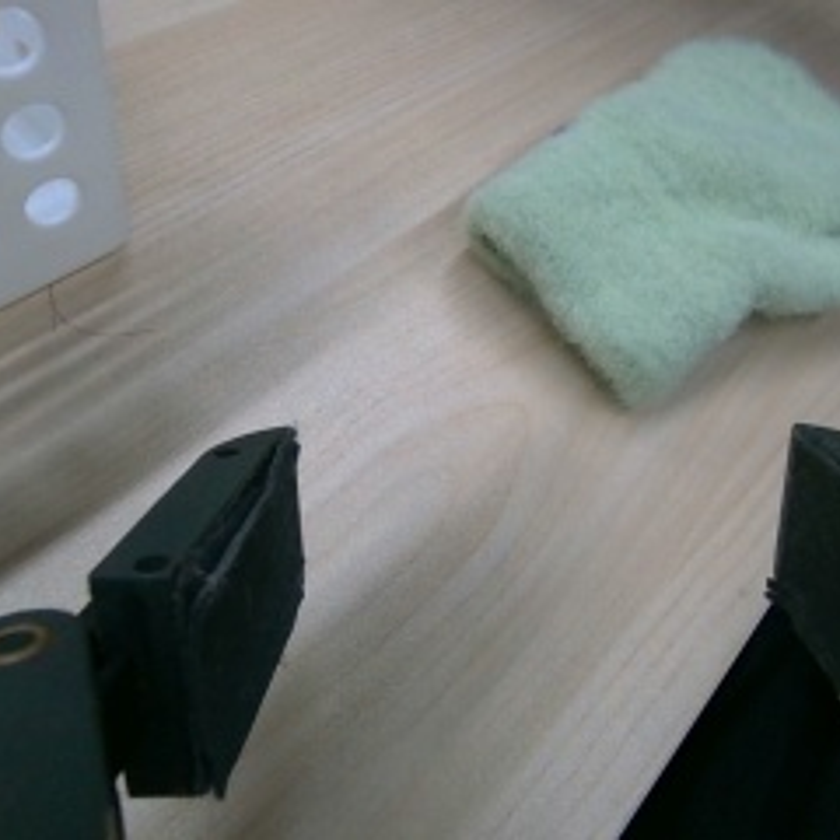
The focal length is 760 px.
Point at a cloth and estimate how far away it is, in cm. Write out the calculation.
Pixel: (680, 218)
Edge pixels: (608, 97), (750, 314)
Size in the image = sqrt((750 - 608)^2 + (314 - 97)^2) = 259 px
Actual size ≈ 6.1 cm
Distance from the camera = focal length * actual size / size in the image = 760 * 6.1 / 259 = 17.9 cm
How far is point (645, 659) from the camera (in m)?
0.140
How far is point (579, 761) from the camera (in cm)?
12.8
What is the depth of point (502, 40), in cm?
21.8
